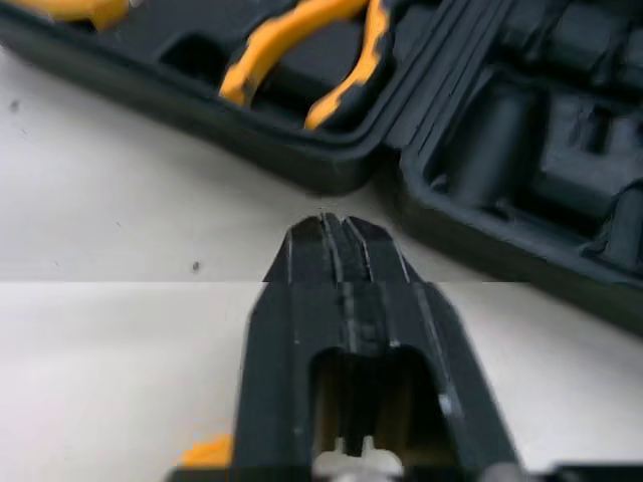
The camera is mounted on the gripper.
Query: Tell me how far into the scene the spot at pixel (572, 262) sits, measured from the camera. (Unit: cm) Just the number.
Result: 10.9
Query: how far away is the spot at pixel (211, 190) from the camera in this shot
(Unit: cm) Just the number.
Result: 13.8
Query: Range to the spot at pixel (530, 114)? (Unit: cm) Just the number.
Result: 13.8
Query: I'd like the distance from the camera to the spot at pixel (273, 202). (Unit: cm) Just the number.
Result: 13.3
